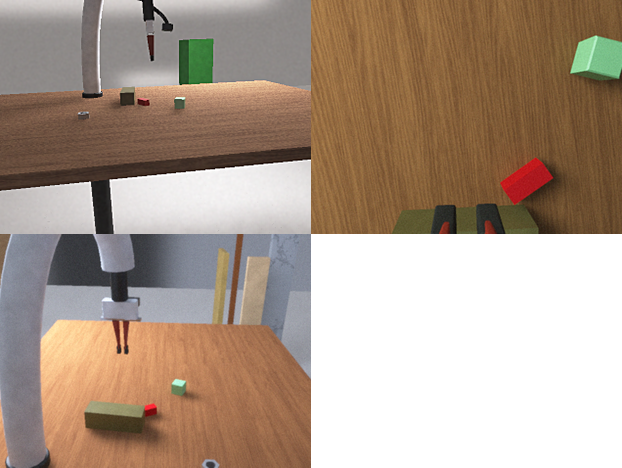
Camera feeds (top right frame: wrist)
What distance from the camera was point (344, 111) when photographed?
0.835 feet

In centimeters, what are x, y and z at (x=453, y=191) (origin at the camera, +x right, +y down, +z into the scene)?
(-1.5, 8.6, 27.0)

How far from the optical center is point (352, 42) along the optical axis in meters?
0.248

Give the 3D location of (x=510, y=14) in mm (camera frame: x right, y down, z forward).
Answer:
(47, -110, 254)

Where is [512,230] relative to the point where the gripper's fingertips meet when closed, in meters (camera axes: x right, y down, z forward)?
(0.045, 0.062, 0.117)

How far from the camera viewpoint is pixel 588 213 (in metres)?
0.282

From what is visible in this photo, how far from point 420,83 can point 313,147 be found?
14.0 centimetres

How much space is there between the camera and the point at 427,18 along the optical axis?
24.9 cm

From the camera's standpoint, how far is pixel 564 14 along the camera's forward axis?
0.842 ft

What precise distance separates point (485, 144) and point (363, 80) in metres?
0.152

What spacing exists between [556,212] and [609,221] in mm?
65

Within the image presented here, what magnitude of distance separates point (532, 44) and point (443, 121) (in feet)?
0.417

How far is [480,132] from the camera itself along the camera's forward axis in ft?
0.869

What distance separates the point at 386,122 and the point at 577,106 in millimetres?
214

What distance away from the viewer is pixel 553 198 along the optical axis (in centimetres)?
27.8

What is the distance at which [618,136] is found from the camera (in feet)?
0.899

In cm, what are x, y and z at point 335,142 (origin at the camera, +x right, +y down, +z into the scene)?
(-14.6, 2.9, 25.8)

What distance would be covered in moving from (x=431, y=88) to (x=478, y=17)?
9.2cm

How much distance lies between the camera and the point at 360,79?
0.252 meters
